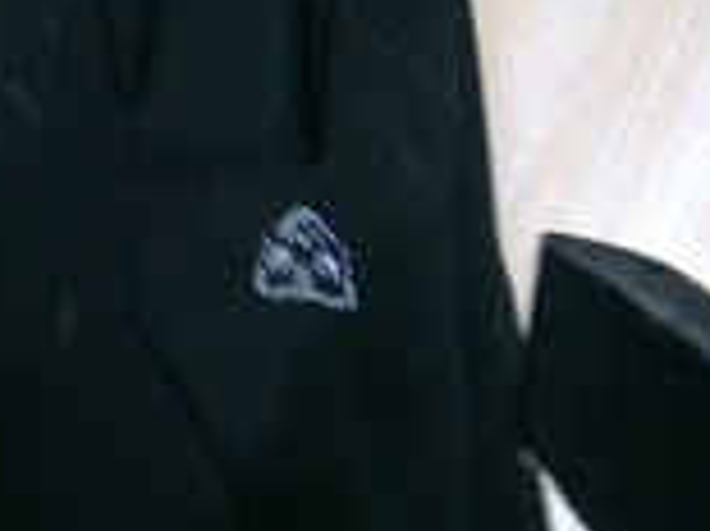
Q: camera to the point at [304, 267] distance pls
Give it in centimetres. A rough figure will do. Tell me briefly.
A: Roughly 15 centimeters.
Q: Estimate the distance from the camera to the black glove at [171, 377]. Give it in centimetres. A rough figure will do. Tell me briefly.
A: That's 13 centimeters.
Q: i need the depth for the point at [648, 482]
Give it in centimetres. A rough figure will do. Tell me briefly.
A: Approximately 9 centimeters.
